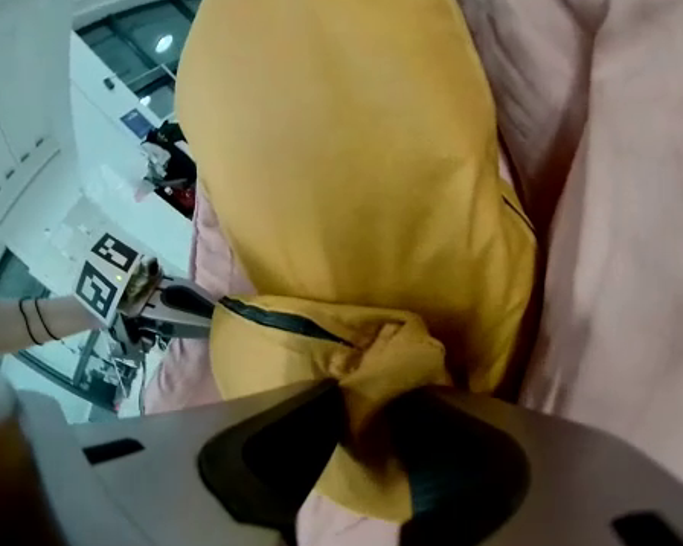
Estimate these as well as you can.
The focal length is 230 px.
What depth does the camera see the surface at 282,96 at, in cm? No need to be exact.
10 centimeters
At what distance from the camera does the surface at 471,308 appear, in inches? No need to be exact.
4 inches
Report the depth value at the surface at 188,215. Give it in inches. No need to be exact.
99 inches
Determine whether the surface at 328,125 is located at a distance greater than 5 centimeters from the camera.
yes
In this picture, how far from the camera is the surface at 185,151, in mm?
2395 millimeters
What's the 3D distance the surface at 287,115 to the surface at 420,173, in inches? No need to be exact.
3 inches
